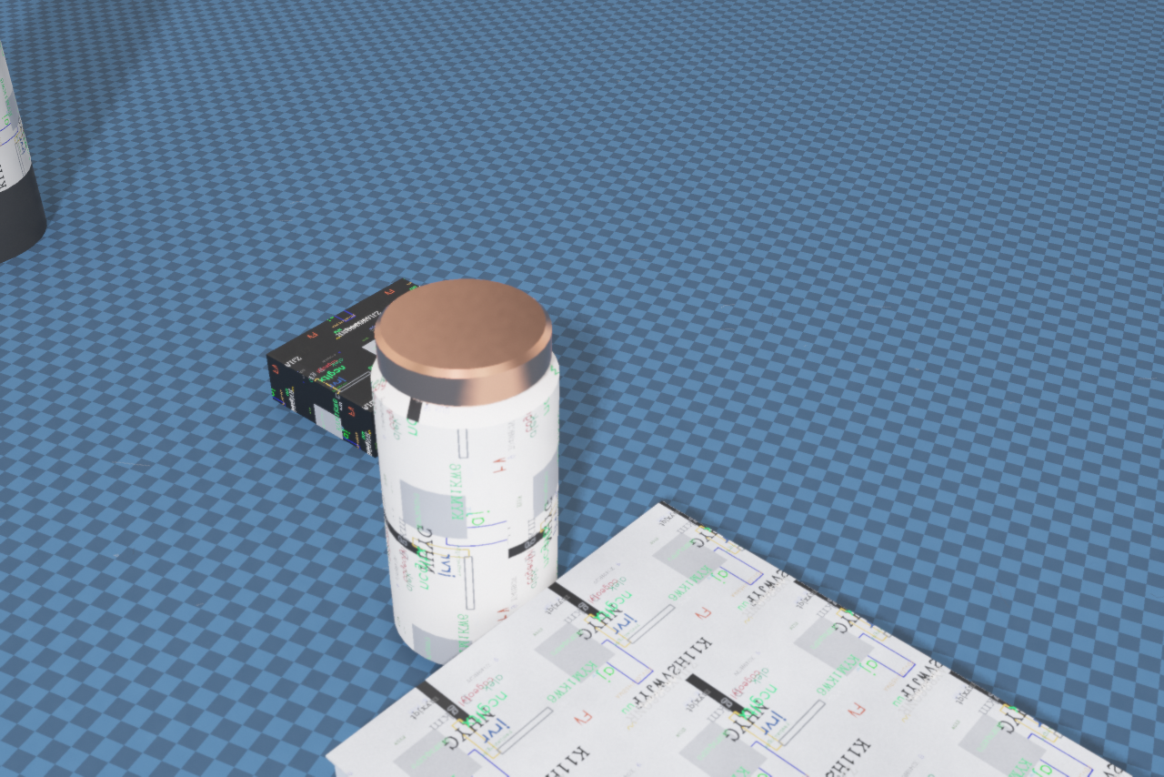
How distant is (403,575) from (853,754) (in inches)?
6.61

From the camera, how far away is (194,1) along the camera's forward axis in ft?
3.475

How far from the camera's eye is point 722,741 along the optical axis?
417 mm

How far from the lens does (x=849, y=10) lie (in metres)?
1.071

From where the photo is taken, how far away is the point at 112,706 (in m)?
0.467

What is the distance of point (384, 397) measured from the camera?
42.1cm

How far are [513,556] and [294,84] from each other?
1.907ft

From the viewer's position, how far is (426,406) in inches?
16.25

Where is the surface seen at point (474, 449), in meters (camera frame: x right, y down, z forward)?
(-0.035, 0.020, 0.416)

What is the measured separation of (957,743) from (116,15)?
889mm

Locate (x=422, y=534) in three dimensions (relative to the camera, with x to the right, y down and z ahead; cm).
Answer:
(-5.5, 5.0, 44.2)

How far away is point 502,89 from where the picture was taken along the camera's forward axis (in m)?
0.925

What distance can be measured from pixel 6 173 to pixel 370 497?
309 mm

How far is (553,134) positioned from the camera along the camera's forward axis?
86.6 centimetres

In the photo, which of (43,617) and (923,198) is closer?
(43,617)

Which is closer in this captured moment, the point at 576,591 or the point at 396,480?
the point at 396,480

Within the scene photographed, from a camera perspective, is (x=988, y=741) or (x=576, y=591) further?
(x=576, y=591)
